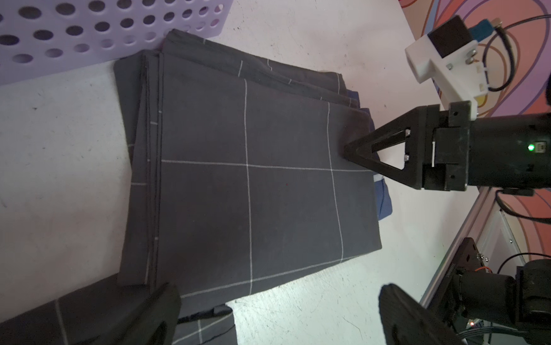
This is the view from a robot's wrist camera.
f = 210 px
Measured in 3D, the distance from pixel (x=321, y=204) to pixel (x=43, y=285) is 0.207 metres.
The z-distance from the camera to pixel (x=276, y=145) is 0.203 metres.
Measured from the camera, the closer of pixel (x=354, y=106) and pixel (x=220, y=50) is pixel (x=220, y=50).
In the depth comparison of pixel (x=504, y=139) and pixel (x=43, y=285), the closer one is pixel (x=43, y=285).
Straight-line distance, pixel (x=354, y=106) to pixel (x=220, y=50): 0.181 metres.
